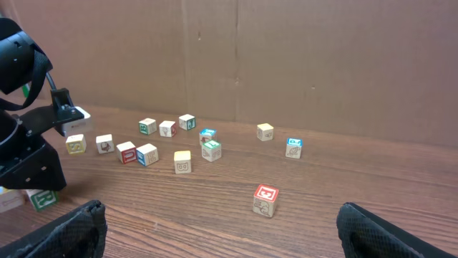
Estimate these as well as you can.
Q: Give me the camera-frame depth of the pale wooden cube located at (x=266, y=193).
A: 335 mm.
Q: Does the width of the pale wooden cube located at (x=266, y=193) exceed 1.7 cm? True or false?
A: True.
